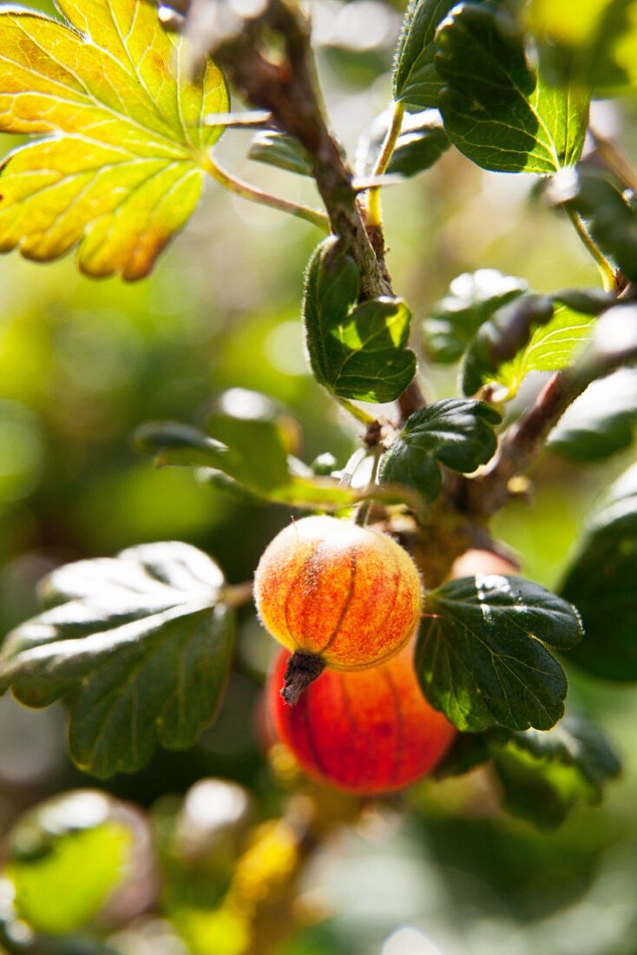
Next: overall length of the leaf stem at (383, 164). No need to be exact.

1 centimeter

